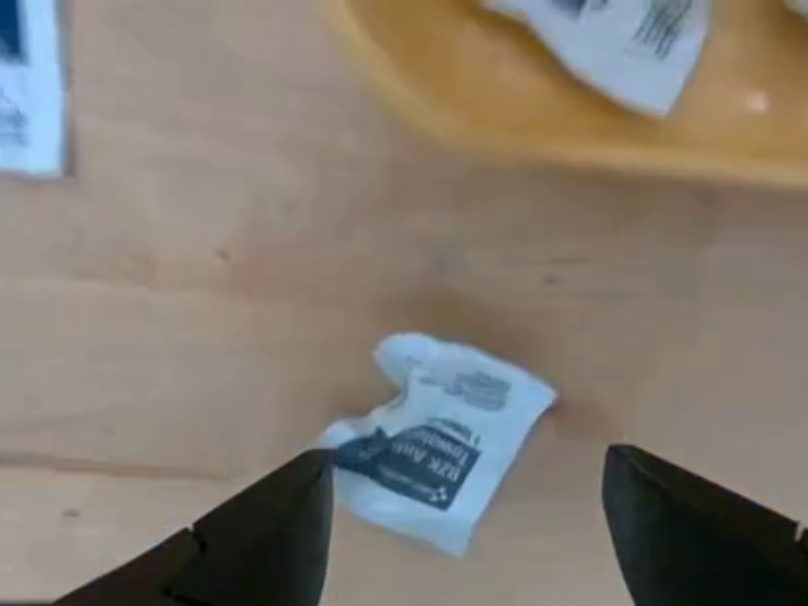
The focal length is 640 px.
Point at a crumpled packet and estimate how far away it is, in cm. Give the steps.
Pixel: (437, 438)
Endpoints: (375, 522), (478, 350)
Apparent span = √((478 − 375)² + (522 − 350)²) = 200 px
Actual span ≈ 5.2 cm
Distance = focal length × actual span ÷ apparent span = 640 × 5.2 ÷ 200 = 16.6 cm
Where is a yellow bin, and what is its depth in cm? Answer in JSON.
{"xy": [521, 116], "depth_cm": 14.2}
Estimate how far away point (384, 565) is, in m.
0.170
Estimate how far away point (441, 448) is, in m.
0.158
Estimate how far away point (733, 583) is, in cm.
7.0
